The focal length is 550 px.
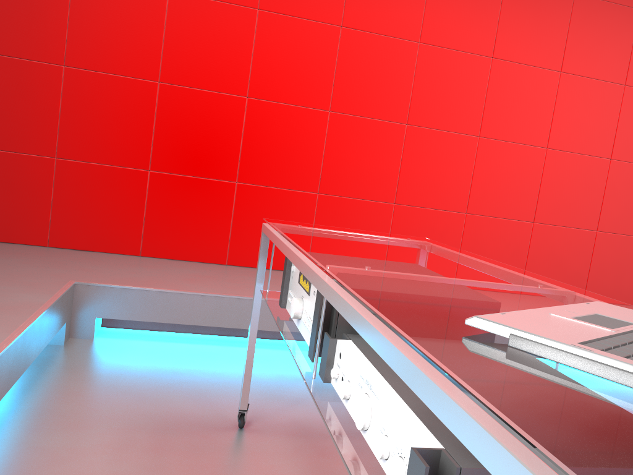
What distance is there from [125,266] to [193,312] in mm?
586

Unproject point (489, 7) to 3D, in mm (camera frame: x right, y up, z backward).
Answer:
(1083, 1439, -3436)

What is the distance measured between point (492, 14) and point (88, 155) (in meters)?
2.59

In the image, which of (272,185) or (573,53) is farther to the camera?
(573,53)

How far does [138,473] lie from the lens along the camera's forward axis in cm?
145

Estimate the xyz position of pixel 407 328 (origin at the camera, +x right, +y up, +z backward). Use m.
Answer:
(0.09, -0.09, -0.57)

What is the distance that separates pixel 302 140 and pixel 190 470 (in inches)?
86.3

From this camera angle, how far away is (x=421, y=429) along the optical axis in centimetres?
61

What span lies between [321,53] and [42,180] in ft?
5.73

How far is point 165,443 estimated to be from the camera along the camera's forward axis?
5.33 feet

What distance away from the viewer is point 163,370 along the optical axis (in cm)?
218

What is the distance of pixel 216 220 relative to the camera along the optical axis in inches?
128

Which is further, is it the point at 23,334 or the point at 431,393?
the point at 23,334

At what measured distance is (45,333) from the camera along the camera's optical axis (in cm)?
196

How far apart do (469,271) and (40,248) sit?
2.65 metres

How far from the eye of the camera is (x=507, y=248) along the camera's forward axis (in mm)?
3679

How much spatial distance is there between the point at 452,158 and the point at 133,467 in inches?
106

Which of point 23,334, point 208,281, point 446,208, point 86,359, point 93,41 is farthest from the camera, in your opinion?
point 446,208

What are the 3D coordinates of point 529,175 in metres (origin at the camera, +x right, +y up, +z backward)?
(1.42, 0.41, -3.64)

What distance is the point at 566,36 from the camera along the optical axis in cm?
357

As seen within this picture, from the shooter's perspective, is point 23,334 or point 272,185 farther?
point 272,185

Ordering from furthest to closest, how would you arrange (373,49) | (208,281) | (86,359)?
(373,49), (208,281), (86,359)

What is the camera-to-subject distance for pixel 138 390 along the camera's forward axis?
196 cm
